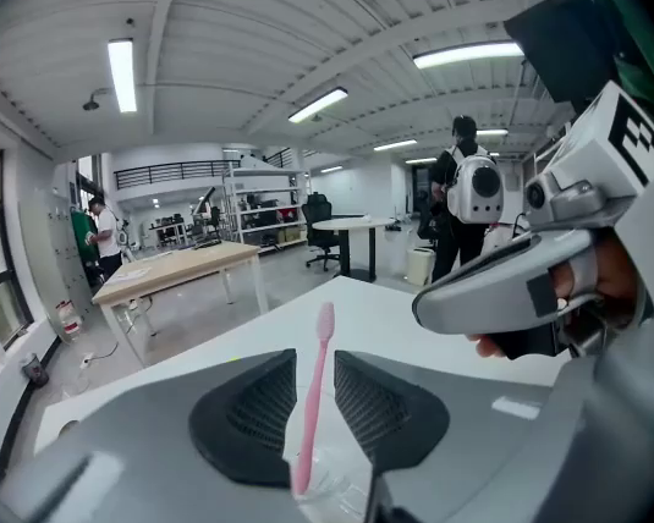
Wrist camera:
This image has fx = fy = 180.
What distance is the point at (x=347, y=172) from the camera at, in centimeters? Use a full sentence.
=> The z-distance from the camera to the point at (x=347, y=172) is 519.0 centimeters.
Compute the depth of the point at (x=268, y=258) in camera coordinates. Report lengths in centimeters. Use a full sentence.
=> Seen from the camera, the point at (x=268, y=258) lies at a depth of 353.4 centimeters.
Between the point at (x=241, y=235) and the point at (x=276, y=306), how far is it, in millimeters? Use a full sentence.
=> Measured in 3D, the distance from the point at (x=276, y=306) to the point at (x=241, y=235) is 1997 millimeters.
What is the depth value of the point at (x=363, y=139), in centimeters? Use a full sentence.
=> The point at (x=363, y=139) lies at roughly 461.4 centimeters from the camera.
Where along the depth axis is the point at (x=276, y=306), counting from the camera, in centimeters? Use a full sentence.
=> The point at (x=276, y=306) appears at a camera distance of 187.5 centimeters.
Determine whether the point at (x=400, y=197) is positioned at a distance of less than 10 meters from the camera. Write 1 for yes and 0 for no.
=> 1
